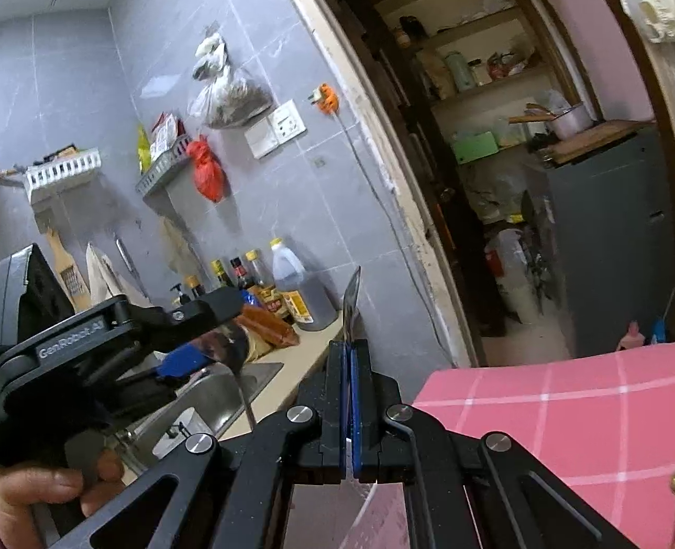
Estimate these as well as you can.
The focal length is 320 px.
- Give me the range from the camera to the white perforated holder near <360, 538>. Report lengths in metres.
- 0.168 metres
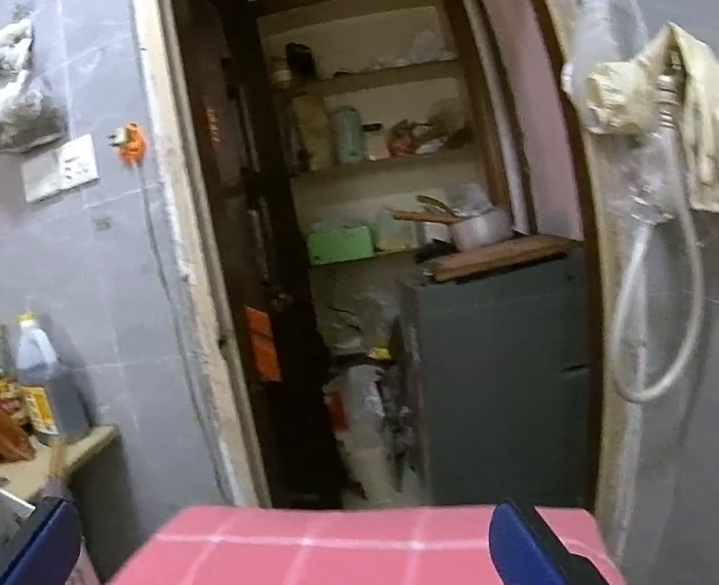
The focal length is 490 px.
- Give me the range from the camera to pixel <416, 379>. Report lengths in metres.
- 1.333 metres
